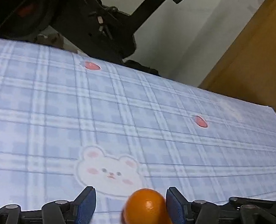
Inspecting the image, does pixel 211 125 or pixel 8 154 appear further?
pixel 211 125

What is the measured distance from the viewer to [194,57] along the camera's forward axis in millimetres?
1103

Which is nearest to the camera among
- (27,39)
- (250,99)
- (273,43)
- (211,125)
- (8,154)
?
(8,154)

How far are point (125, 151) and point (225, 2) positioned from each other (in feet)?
3.562

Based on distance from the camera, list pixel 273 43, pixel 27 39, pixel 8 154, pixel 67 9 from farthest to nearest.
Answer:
pixel 27 39 > pixel 67 9 > pixel 273 43 > pixel 8 154

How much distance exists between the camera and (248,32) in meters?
0.536

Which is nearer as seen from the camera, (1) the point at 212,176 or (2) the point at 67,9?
(1) the point at 212,176

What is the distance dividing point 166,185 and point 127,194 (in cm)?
4.7

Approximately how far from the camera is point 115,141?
225 millimetres

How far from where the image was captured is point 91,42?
37.28 inches

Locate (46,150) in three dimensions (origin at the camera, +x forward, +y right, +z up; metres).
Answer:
(0.180, -0.078, -0.032)

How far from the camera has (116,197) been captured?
18.0cm

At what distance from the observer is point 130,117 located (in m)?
0.263

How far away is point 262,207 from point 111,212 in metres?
0.127

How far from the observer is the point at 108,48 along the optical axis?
3.118ft

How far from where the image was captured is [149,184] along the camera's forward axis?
20.5cm

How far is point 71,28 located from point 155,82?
0.728 m

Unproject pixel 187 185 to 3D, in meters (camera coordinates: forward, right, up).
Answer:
(0.227, 0.053, -0.076)

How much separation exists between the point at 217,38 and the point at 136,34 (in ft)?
1.524

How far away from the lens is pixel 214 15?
106.3 cm

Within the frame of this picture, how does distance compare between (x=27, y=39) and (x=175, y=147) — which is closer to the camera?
(x=175, y=147)

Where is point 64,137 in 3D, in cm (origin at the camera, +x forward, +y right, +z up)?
(19.9, -6.7, -2.2)

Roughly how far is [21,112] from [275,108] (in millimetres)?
699
